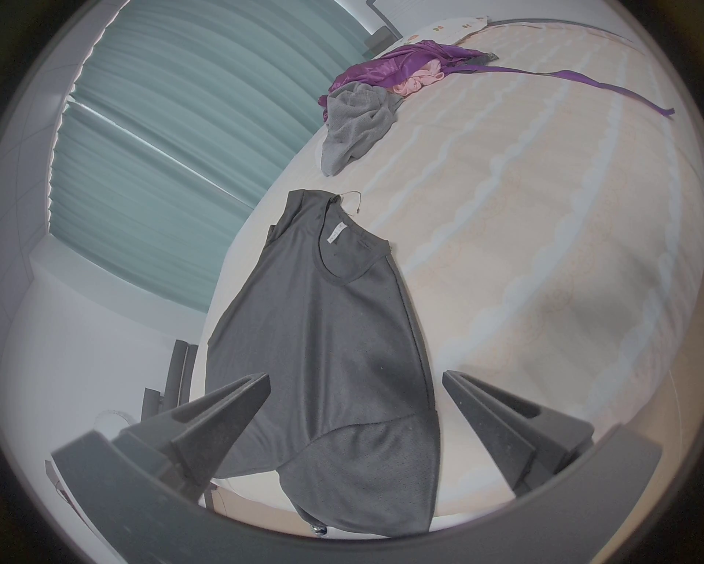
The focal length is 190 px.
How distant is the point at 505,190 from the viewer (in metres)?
0.117

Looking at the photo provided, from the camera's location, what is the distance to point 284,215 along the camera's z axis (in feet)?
1.344

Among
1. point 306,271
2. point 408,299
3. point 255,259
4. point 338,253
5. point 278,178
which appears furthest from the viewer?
point 278,178

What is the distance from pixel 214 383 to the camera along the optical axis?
1.241ft

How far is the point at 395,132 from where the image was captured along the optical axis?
0.272 m

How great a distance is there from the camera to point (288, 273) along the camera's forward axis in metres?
0.306

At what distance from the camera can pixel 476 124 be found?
0.520 feet

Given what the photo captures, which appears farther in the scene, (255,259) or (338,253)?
(255,259)

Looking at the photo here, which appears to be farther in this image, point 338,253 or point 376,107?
point 376,107

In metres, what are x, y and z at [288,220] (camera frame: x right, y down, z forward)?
(-0.139, -0.136, 0.398)

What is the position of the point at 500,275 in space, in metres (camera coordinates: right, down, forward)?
(0.097, -0.005, 0.104)

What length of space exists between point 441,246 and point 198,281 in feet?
7.959

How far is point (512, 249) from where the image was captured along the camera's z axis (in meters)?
0.103

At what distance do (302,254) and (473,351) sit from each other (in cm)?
26.8

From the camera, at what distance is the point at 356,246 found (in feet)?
0.687

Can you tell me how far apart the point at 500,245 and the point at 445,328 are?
69 millimetres

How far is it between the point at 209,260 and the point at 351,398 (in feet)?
6.985

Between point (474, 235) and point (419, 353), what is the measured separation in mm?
97

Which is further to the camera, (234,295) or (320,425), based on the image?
(234,295)

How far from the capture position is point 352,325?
0.562 ft

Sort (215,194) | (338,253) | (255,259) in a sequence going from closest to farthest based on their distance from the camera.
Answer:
1. (338,253)
2. (255,259)
3. (215,194)

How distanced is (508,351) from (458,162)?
0.589 ft

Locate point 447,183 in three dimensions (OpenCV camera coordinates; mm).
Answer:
(94, -97, 161)
